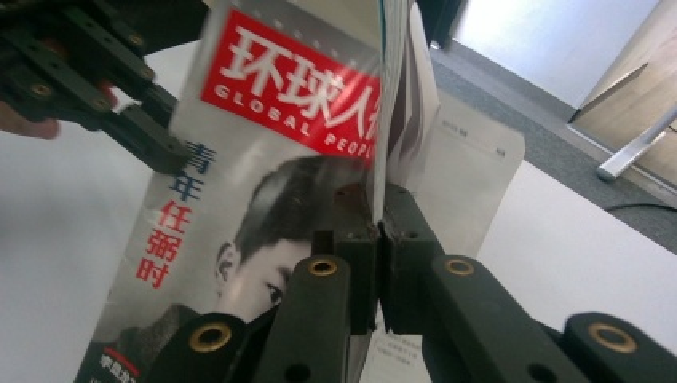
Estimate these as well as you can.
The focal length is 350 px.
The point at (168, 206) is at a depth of 0.175m.
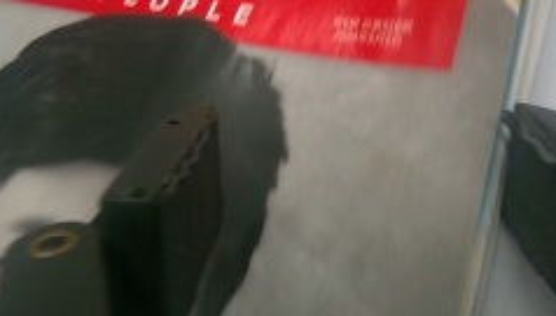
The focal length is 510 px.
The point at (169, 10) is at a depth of 0.153m.
